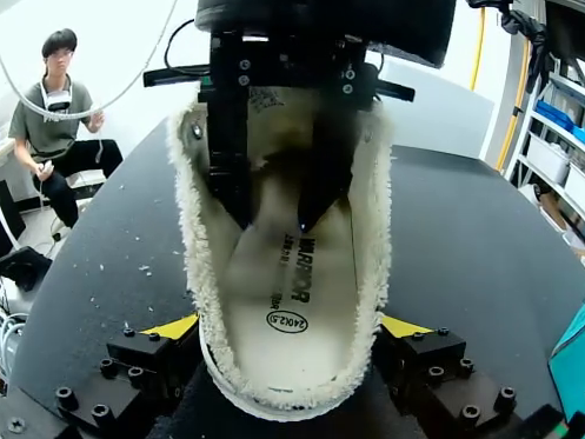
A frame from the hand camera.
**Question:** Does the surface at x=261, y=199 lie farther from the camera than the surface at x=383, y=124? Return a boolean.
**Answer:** true

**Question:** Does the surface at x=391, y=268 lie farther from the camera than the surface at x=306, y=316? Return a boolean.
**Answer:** true

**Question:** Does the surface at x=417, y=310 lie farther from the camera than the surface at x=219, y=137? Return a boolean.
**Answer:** true

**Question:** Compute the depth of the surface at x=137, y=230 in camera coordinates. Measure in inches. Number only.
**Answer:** 6.8

